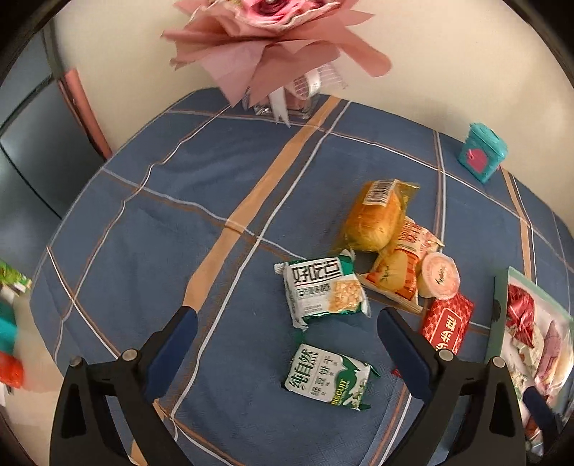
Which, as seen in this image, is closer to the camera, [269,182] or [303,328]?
[303,328]

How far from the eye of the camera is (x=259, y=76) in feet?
0.768

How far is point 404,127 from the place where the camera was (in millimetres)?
335

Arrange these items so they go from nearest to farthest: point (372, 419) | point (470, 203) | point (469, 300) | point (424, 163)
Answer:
point (372, 419) → point (469, 300) → point (470, 203) → point (424, 163)

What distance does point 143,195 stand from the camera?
277 mm

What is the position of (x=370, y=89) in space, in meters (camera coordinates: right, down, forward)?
(0.176, -0.326, 0.345)

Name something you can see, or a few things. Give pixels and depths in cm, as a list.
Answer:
- orange snack bag (398,276): 17.1 cm
- green-and-white biscuit packet (328,381): 14.2 cm
- jelly cup (439,276): 16.5 cm
- green cracker packet (324,288): 17.9 cm
- red packet (447,328): 16.4 cm
- wrapped bread roll (375,217): 18.6 cm

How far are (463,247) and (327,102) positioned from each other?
372mm

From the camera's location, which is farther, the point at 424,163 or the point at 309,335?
the point at 424,163

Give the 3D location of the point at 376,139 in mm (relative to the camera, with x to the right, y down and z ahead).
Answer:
(148, -175, 309)

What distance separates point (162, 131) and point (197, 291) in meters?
0.388

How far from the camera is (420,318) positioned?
180mm

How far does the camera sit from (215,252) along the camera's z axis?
22.4 centimetres

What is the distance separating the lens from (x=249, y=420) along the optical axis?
0.145 meters

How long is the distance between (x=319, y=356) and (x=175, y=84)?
79.7 cm

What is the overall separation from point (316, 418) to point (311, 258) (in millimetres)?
153

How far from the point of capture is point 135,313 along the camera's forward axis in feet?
0.633

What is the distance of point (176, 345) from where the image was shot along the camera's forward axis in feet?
0.254
